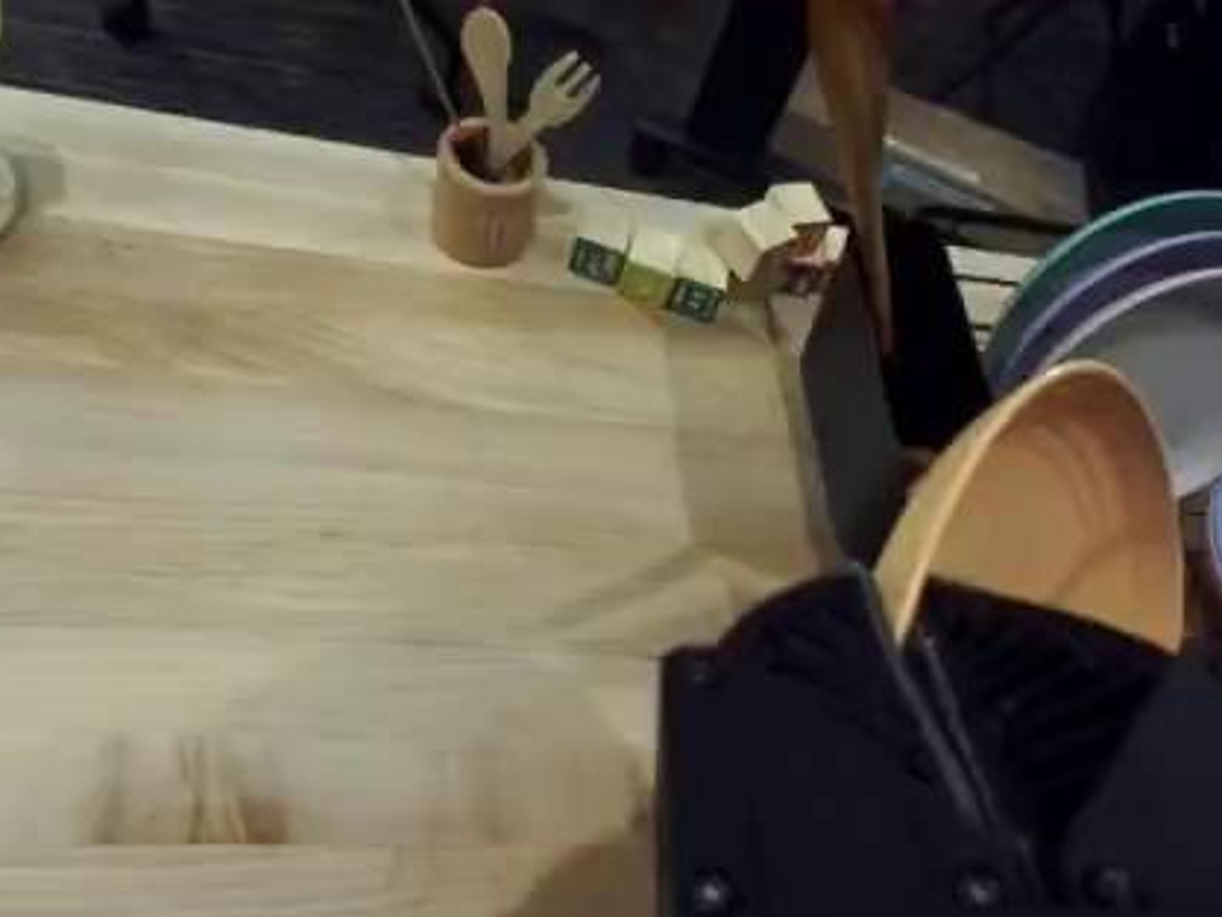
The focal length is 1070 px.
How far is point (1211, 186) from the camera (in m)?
2.30
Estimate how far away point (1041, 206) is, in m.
2.06
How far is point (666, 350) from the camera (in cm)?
63.0
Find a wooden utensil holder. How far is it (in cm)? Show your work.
Pixel: (482, 209)
Endpoints: (433, 187), (538, 198)
Span in pixels = √((538 − 433)² + (198 − 187)²) = 106 px
Physical span ≈ 5.8 cm
Depth = focal length × physical span / span in pixels = 1070 × 5.8 / 106 = 58.5 cm
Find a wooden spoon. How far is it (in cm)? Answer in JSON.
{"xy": [854, 98], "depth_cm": 48.2}
